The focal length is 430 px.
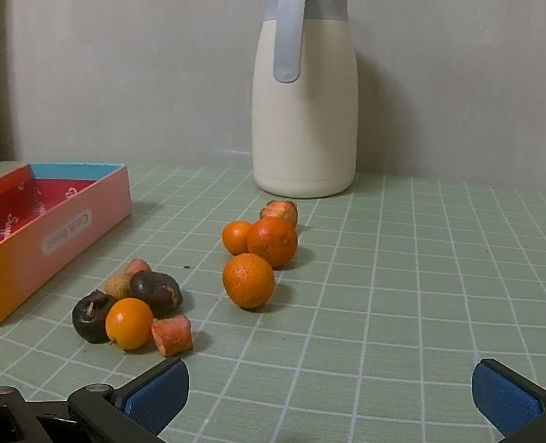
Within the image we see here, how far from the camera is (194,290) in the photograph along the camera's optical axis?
1.095ft

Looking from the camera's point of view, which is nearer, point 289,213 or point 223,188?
point 289,213

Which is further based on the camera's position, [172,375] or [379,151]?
[379,151]

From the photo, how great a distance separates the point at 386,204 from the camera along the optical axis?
494 millimetres

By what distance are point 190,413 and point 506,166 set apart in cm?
55.0

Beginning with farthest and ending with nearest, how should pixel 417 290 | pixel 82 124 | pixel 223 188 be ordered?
pixel 82 124 → pixel 223 188 → pixel 417 290

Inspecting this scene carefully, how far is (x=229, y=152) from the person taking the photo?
687mm

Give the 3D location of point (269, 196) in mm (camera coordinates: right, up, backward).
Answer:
(-4, 30, -526)

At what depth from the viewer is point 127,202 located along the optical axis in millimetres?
477

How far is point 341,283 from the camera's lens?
33.7 cm

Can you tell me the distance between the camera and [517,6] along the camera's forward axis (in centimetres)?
47.7

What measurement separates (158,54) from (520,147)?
1.901ft

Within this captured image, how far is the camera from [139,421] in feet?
0.31

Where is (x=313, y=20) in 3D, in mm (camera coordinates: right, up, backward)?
(38, 218, -432)

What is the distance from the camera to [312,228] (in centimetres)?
43.8

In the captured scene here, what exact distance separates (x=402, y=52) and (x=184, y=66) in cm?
33.6

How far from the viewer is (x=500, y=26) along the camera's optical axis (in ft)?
1.63

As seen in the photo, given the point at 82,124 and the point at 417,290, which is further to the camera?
the point at 82,124

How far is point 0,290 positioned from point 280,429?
0.24 meters

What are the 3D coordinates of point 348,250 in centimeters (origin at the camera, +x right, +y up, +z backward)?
(6.9, -2.6, -39.0)

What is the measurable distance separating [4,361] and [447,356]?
0.30 m

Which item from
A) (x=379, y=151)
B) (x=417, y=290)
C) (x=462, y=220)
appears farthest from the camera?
(x=379, y=151)

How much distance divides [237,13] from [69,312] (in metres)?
0.49
